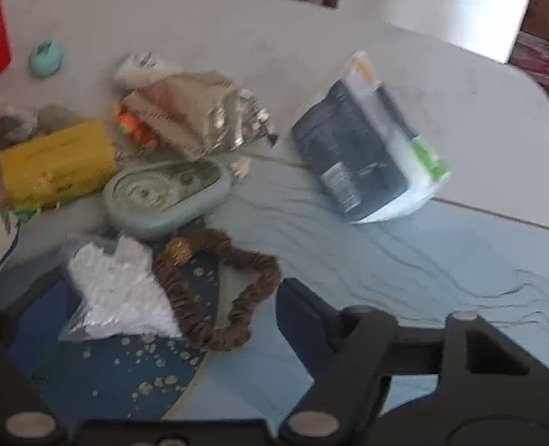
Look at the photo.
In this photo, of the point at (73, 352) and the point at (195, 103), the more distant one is the point at (195, 103).
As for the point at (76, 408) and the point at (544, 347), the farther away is the point at (544, 347).
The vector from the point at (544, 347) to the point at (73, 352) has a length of 28 centimetres.
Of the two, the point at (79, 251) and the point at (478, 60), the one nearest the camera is the point at (79, 251).
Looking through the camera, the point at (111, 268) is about 23 centimetres away.
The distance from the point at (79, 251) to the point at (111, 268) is 2 centimetres.
